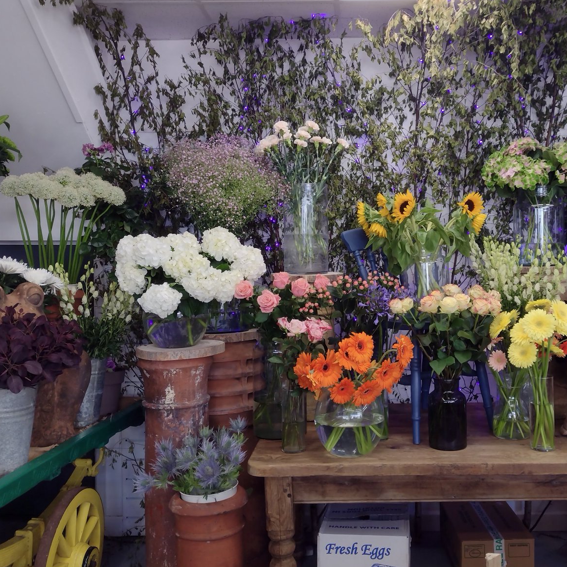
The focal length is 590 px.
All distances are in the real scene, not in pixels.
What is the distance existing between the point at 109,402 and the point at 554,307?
178 cm

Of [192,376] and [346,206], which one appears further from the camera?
[346,206]

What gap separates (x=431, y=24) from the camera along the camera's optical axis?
2732 mm

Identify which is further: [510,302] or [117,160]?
[117,160]

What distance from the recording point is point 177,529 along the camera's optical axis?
1878 millimetres

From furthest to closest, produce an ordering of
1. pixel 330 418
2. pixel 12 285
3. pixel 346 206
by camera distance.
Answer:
pixel 346 206
pixel 12 285
pixel 330 418

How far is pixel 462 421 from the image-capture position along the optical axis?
2.02 metres

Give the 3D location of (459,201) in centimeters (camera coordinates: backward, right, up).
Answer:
(-260, 78, 36)

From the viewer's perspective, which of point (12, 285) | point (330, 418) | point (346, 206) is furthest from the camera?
point (346, 206)

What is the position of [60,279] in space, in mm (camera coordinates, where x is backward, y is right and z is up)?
(-2170, -827, 14)

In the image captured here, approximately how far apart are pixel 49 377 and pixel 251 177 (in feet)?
3.82

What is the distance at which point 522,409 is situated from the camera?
85.1 inches

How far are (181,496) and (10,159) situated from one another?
5.17ft

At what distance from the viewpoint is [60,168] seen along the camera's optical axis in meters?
2.91

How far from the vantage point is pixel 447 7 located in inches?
105

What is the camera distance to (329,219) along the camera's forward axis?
2812 mm

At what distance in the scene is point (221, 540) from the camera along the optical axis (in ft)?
6.07

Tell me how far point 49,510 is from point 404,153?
2.16 metres

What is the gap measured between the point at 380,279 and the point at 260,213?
90 centimetres

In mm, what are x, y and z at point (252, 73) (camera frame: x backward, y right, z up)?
(-2854, -152, 1024)

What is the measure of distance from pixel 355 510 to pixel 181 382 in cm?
92

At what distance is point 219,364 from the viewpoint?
2.24 metres

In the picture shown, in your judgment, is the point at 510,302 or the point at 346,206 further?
the point at 346,206
